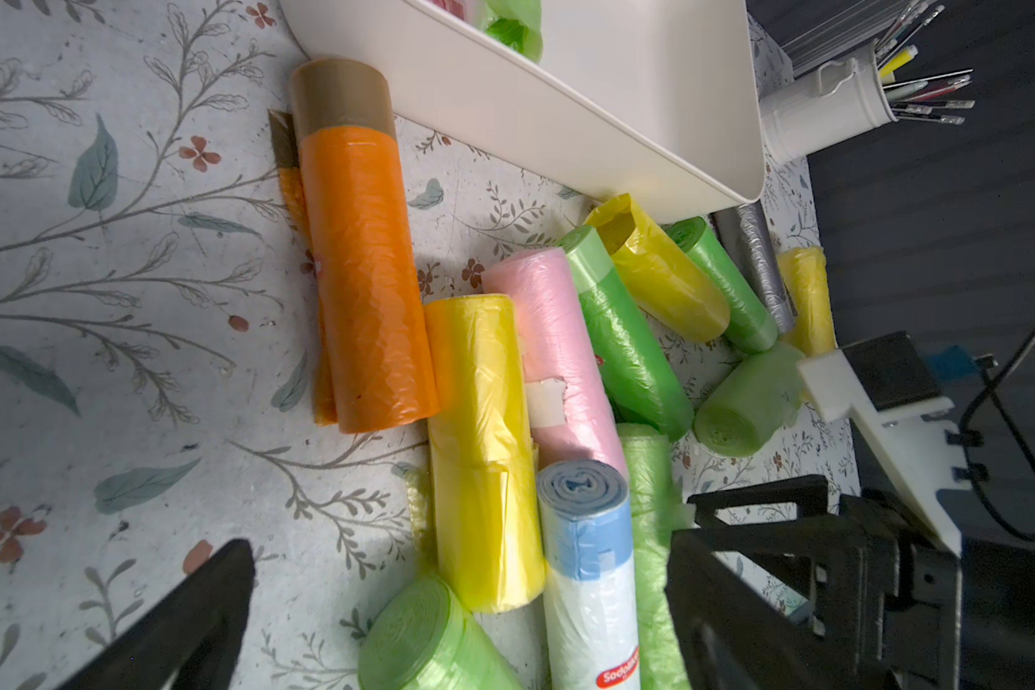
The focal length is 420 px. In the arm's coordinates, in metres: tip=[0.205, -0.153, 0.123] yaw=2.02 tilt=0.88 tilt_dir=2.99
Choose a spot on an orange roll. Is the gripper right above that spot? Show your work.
Orange roll: pixel (372, 310)
Spot straight below the gripper: (316, 494)
Offset right in the picture ≈ 0.005 m
Offset up in the picture ≈ 0.069 m
Picture right, in the arm's axes = (cos(yaw), sin(yaw)) = (cos(2.02), sin(2.02)) = (-0.434, 0.901)
Picture up, in the arm's axes = (-sin(yaw), cos(yaw)) = (-0.901, -0.434)
Move = offset right × picture right + offset up × picture up = 0.005 × (-0.434, 0.901) + 0.069 × (-0.901, -0.434) = (-0.064, -0.025) m
New position = tip + move = (0.205, -0.153) + (-0.064, -0.025) = (0.141, -0.178) m
Distance to move = √((-0.064)² + (-0.025)²) = 0.069 m
Lined up (within 0.02 m)? 0.069 ≥ 0.02, so no
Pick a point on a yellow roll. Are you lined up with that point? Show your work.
Yellow roll: pixel (674, 292)
Spot straight below the gripper: (316, 494)
Offset right in the picture ≈ 0.231 m
Offset up in the picture ≈ 0.112 m
Picture right, in the arm's axes = (cos(yaw), sin(yaw)) = (cos(2.02), sin(2.02)) = (-0.434, 0.901)
Picture up, in the arm's axes = (-sin(yaw), cos(yaw)) = (-0.901, -0.434)
Move = offset right × picture right + offset up × picture up = 0.231 × (-0.434, 0.901) + 0.112 × (-0.901, -0.434) = (-0.201, 0.160) m
New position = tip + move = (0.205, -0.153) + (-0.201, 0.160) = (0.004, 0.007) m
Distance to move = √((-0.201)² + 0.160²) = 0.257 m
Lined up (within 0.02 m)? 0.257 ≥ 0.02, so no
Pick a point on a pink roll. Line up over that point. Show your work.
Pink roll: pixel (571, 417)
Spot straight below the gripper: (316, 494)
Offset right in the picture ≈ 0.116 m
Offset up in the picture ≈ 0.031 m
Picture right, in the arm's axes = (cos(yaw), sin(yaw)) = (cos(2.02), sin(2.02)) = (-0.434, 0.901)
Picture up, in the arm's axes = (-sin(yaw), cos(yaw)) = (-0.901, -0.434)
Move = offset right × picture right + offset up × picture up = 0.116 × (-0.434, 0.901) + 0.031 × (-0.901, -0.434) = (-0.078, 0.091) m
New position = tip + move = (0.205, -0.153) + (-0.078, 0.091) = (0.127, -0.062) m
Distance to move = √((-0.078)² + 0.091²) = 0.120 m
Lined up already (within 0.02 m)? 0.120 ≥ 0.02, so no
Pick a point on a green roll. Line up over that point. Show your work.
Green roll: pixel (645, 393)
Spot straight below the gripper: (316, 494)
Offset right in the picture ≈ 0.194 m
Offset up in the picture ≈ 0.045 m
Picture right, in the arm's axes = (cos(yaw), sin(yaw)) = (cos(2.02), sin(2.02)) = (-0.434, 0.901)
Picture up, in the arm's axes = (-sin(yaw), cos(yaw)) = (-0.901, -0.434)
Move = offset right × picture right + offset up × picture up = 0.194 × (-0.434, 0.901) + 0.045 × (-0.901, -0.434) = (-0.125, 0.155) m
New position = tip + move = (0.205, -0.153) + (-0.125, 0.155) = (0.080, 0.002) m
Distance to move = √((-0.125)² + 0.155²) = 0.199 m
Lined up already (within 0.02 m)? 0.199 ≥ 0.02, so no
